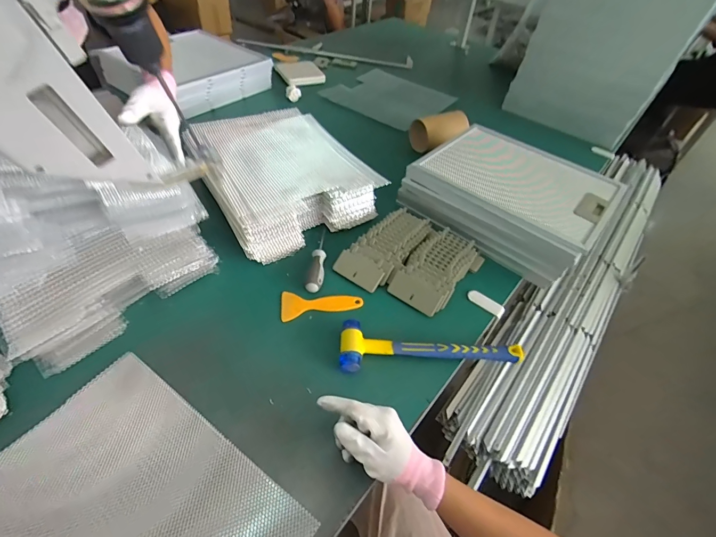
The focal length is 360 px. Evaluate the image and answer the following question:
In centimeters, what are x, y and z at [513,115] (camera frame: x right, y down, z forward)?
(51.6, -50.7, 119.3)

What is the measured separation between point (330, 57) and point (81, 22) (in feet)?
2.53

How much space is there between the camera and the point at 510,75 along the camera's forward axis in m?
1.16

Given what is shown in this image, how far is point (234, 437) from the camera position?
0.43 m

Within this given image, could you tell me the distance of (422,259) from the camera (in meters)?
0.61

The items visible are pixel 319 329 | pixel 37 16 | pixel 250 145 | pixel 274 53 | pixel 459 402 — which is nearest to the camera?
pixel 37 16

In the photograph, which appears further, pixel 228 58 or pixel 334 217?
pixel 228 58

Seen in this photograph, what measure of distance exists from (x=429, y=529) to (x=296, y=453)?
25.5 centimetres

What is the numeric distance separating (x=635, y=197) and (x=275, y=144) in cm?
109.7

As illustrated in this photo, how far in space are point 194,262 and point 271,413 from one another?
0.27 m

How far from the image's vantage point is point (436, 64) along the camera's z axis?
152.7cm

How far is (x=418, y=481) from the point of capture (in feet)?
1.26

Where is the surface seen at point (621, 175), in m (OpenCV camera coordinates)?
(0.891, -0.314, 1.213)

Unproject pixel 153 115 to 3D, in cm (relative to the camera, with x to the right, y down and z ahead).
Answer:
(-30.9, -23.1, 54.3)

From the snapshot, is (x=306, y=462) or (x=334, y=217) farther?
(x=334, y=217)

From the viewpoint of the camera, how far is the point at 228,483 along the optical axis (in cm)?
40.7

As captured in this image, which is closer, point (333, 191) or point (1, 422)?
point (1, 422)

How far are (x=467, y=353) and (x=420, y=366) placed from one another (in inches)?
2.86

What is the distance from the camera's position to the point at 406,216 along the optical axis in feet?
2.28

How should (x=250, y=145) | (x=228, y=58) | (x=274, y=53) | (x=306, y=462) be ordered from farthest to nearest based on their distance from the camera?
(x=274, y=53), (x=228, y=58), (x=250, y=145), (x=306, y=462)

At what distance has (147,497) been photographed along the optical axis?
443mm

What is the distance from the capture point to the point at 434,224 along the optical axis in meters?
0.72

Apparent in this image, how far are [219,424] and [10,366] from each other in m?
0.29
